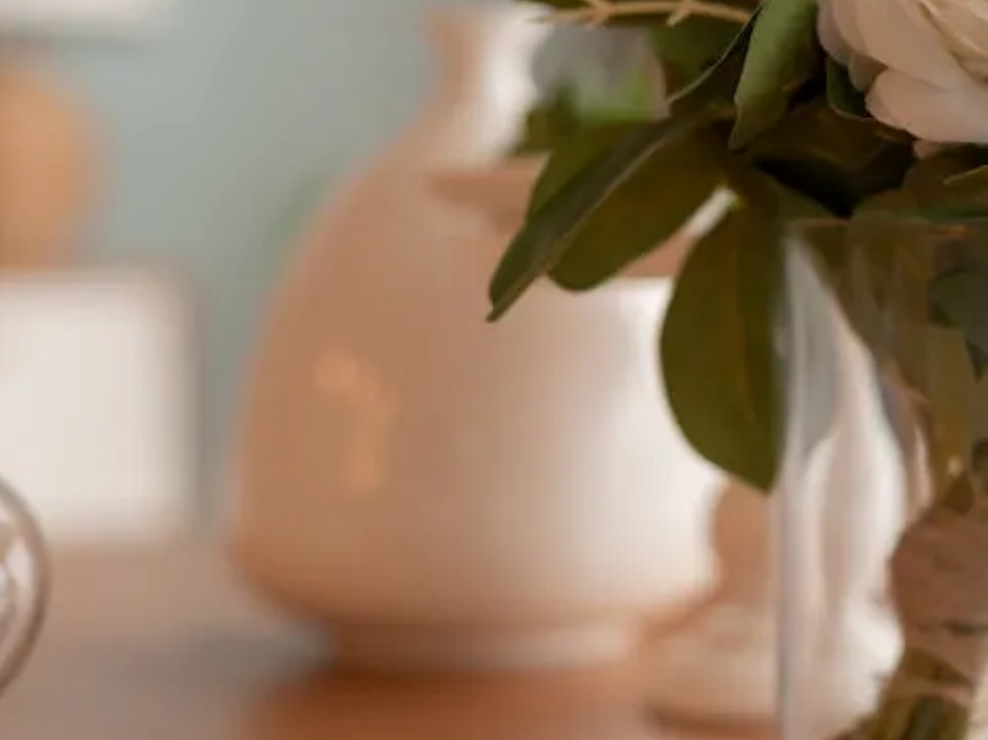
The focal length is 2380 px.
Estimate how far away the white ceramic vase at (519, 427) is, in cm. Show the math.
Edges: (482, 3), (482, 669)
Actual size ≈ 27.0 cm
Size in pixels = 669 − 3 = 666 px
Distance from the camera = focal length × actual size / size in pixels = 2380 × 27.0 / 666 = 96.5 cm
